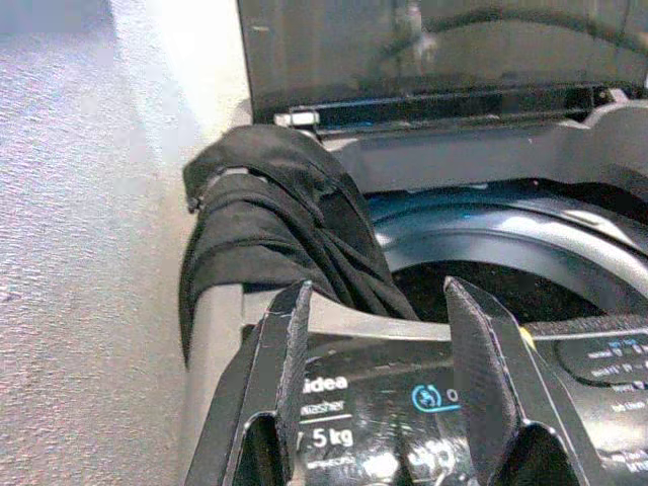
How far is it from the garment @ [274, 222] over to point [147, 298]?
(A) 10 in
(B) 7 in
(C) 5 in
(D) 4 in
A
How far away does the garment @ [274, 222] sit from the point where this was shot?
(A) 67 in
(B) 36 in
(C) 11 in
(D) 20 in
C
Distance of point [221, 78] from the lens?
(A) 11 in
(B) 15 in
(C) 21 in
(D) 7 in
C
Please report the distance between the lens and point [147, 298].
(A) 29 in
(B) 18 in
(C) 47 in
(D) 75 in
B
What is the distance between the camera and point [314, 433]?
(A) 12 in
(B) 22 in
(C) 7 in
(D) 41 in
C
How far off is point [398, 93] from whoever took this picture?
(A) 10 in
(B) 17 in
B
